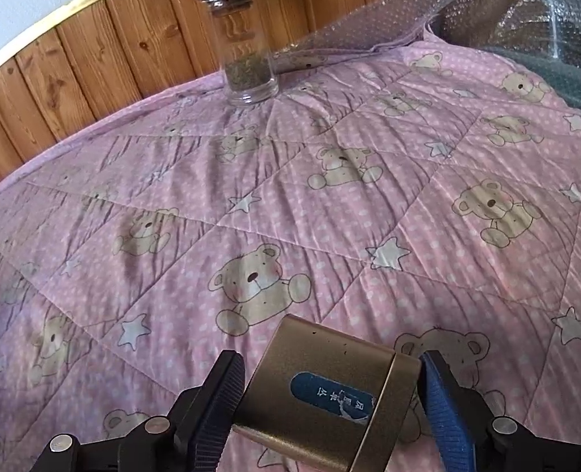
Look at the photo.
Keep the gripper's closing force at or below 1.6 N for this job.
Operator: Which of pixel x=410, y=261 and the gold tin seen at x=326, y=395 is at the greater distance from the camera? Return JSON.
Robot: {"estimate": "pixel x=410, y=261"}
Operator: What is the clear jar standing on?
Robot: The clear jar is standing on the pink quilted cloth with teddy bears.
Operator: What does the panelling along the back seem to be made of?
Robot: wood
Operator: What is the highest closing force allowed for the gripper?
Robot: 1.6 N
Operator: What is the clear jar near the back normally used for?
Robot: storing small dry goods
